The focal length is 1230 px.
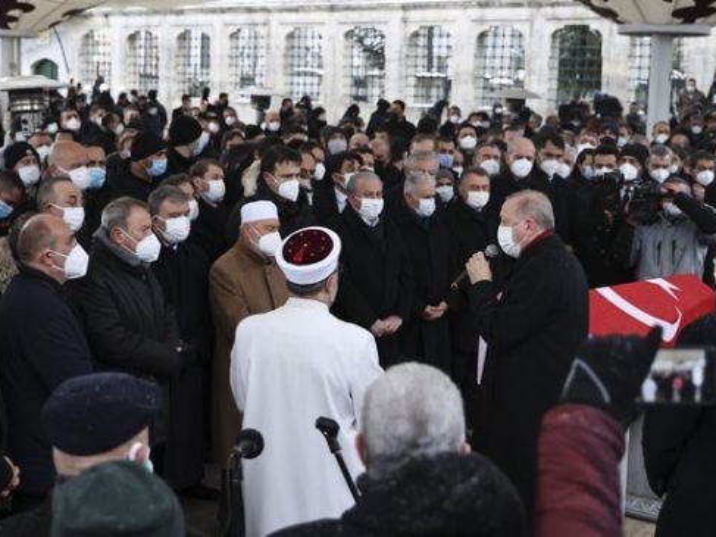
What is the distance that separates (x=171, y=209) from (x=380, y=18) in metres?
33.8

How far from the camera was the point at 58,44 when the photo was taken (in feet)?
155

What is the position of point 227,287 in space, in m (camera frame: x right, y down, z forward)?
(-0.72, 0.10, 6.75)

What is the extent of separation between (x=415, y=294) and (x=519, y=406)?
272cm

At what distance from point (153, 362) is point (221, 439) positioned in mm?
956

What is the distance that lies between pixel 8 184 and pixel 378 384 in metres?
5.66

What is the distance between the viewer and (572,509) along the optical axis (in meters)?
2.46

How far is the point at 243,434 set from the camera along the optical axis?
4.10 meters

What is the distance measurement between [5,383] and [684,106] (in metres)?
24.1

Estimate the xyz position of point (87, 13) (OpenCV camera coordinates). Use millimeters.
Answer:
(-10380, -9761, 47093)

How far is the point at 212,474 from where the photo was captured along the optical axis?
751cm

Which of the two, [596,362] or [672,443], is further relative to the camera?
[672,443]

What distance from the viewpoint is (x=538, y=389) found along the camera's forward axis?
18.4 ft

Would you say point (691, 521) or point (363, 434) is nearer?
point (363, 434)

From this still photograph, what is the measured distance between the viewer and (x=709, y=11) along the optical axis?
1905 cm

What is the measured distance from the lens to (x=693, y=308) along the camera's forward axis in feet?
24.3

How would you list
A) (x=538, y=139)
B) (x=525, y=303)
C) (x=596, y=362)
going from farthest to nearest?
(x=538, y=139)
(x=525, y=303)
(x=596, y=362)

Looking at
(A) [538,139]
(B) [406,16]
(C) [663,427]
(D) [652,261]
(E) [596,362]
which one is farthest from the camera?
(B) [406,16]

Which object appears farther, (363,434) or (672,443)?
(672,443)

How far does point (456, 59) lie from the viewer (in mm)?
38811

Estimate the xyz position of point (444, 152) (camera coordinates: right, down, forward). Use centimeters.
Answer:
(91, -121, 1291)

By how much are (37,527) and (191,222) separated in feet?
17.7

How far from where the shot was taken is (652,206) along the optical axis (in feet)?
30.4
